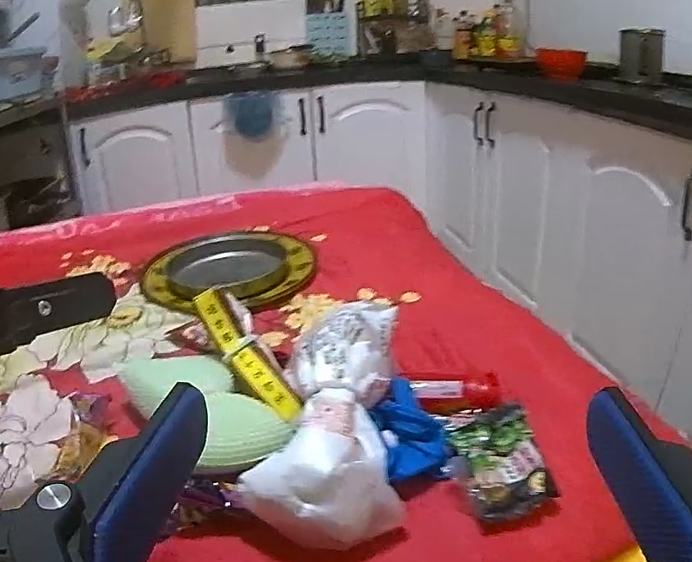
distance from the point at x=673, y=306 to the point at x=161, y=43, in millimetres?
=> approx 2051 millimetres
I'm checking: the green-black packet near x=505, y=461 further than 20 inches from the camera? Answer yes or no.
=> no
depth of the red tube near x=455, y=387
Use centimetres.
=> The camera is 32.6 centimetres from the red tube near x=455, y=387.
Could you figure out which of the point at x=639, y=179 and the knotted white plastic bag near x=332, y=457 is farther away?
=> The point at x=639, y=179, it's more distant.
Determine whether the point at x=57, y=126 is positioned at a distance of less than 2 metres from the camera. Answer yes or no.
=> yes
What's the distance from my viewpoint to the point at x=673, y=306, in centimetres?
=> Approximately 74.0 centimetres.
